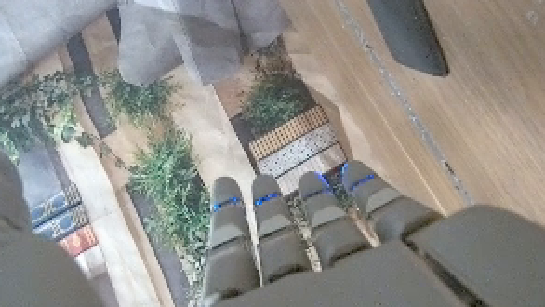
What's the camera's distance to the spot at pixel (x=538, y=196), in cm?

21.6 cm or so.

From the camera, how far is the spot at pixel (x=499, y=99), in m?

The depth is 0.200 m.

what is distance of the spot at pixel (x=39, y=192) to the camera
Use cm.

It's 64.0 cm away.

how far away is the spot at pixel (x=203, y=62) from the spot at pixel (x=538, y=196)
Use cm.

My estimate is 49.9 cm.

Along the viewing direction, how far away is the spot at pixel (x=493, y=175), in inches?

Estimated at 10.0 in.

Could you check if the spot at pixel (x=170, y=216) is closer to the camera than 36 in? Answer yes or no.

Yes

